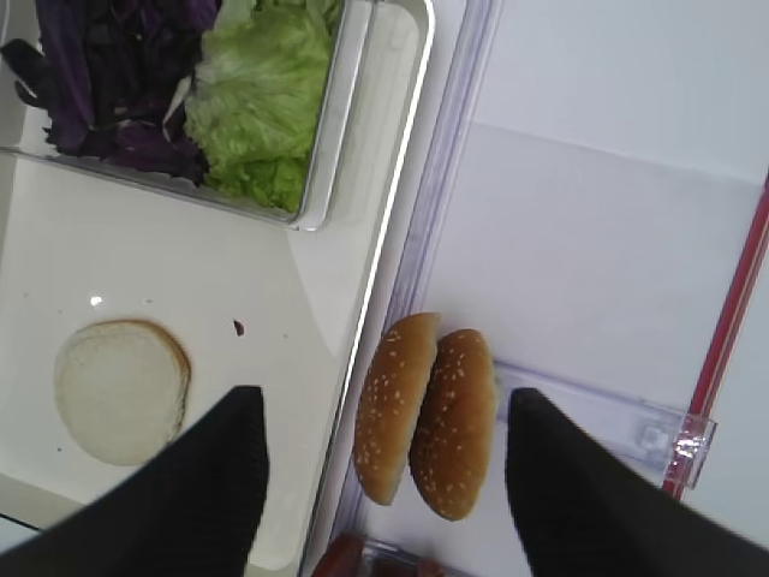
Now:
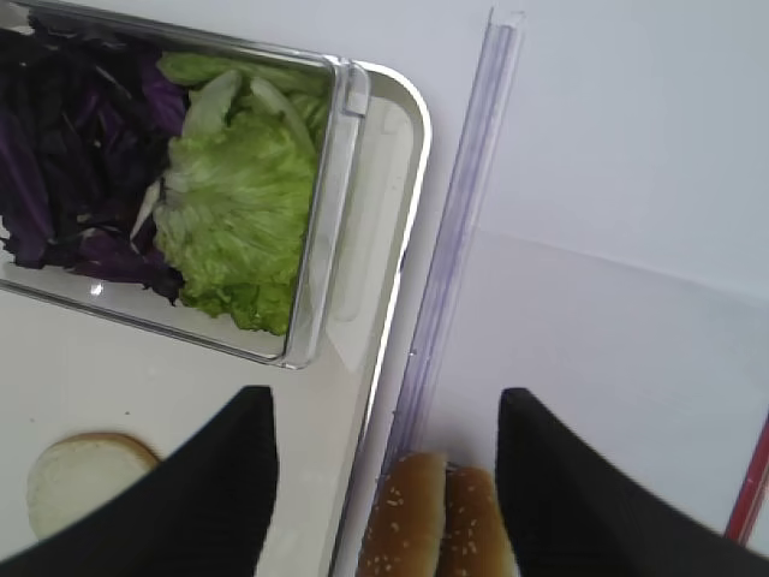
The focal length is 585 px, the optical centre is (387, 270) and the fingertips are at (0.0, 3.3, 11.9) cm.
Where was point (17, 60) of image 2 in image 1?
out of view
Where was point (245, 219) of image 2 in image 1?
[267, 102]
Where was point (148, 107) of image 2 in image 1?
[184, 8]
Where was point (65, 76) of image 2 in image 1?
out of view
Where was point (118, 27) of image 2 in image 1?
out of view
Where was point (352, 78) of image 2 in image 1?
out of view
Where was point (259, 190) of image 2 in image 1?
[280, 77]
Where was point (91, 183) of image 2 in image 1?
[130, 75]
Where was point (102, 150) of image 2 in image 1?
[142, 44]
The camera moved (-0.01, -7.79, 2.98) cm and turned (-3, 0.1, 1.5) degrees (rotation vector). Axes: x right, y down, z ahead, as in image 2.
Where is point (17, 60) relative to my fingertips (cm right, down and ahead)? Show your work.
Same point in image 1: out of view, so can't triangulate
Depth by eye ≈ 27.2 cm
Right of the camera ≈ -17.0 cm
Down from the camera ≈ -9.7 cm
Offset = (right, down, depth) - fingertips = (-17.0, -9.7, 27.2) - (0.0, 3.3, 11.9) = (-17.0, -13.0, 15.3) cm
Between the fingers? no
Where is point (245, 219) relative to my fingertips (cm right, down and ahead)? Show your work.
Same point in image 1: (267, 102)
Lens distortion: small
Corrected for the turn = (267, 102) rotated by (3, -0.1, -1.5) degrees = (259, 72)
Parallax in y = 72 - 219 = -147 px
Pixels from centre = 72 - 270 = -198 px
Depth = (focal length * move down - pixels from centre * move ahead) / parallax = (585 * (-7.79) - (-198) * 2.98) / (-147) = (-4557.15 - (-590.04)) / (-147) = -3967.11 / (-147) = 27.0 cm
Right of the camera = (x - centre x) * depth / focal length = (245 - 387) * 27.0 / 585 = -6.6 cm
Down from the camera = (y - centre y) * depth / focal length = (219 - 270) * 27.0 / 585 = -2.4 cm
Offset = (right, down, depth) - fingertips = (-6.6, -2.4, 27.0) - (0.0, 3.3, 11.9) = (-6.6, -5.7, 15.1) cm
Between the fingers? no
